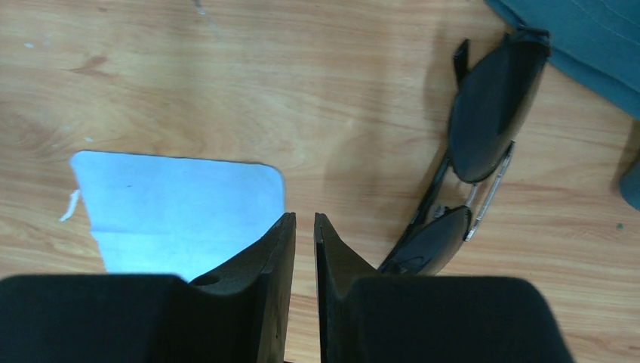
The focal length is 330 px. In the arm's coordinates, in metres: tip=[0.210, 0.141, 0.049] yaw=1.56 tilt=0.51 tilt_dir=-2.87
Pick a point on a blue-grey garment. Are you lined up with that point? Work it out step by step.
Blue-grey garment: at (592, 26)
Going straight down, the gripper lands at: (316, 191)
Offset right in the picture ≈ 0.112 m
Offset up in the picture ≈ 0.082 m
Picture right, in the arm's axes = (cos(yaw), sin(yaw)) = (cos(1.56), sin(1.56)) = (0.011, 1.000)
Picture up, in the arm's axes = (-sin(yaw), cos(yaw)) = (-1.000, 0.011)
Move = offset right · picture right + offset up · picture up = 0.112 · (0.011, 1.000) + 0.082 · (-1.000, 0.011) = (-0.081, 0.113) m
Goal = tip + move = (0.210, 0.141) + (-0.081, 0.113) = (0.129, 0.254) m
Length of the move = √((-0.081)² + 0.113²) = 0.139 m
Lined up (within 0.02 m)? 0.139 ≥ 0.02, so no
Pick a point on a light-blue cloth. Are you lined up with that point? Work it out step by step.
Light-blue cloth: at (180, 211)
Going straight down, the gripper lands at: (316, 191)
Offset right in the picture ≈ -0.086 m
Offset up in the picture ≈ -0.019 m
Picture right, in the arm's axes = (cos(yaw), sin(yaw)) = (cos(1.56), sin(1.56)) = (0.011, 1.000)
Picture up, in the arm's axes = (-sin(yaw), cos(yaw)) = (-1.000, 0.011)
Move = offset right · picture right + offset up · picture up = -0.086 · (0.011, 1.000) + (-0.019) · (-1.000, 0.011) = (0.018, -0.086) m
Goal = tip + move = (0.210, 0.141) + (0.018, -0.086) = (0.228, 0.055) m
Length of the move = √(0.018² + (-0.086)²) = 0.088 m
Lined up (within 0.02 m)? 0.088 ≥ 0.02, so no
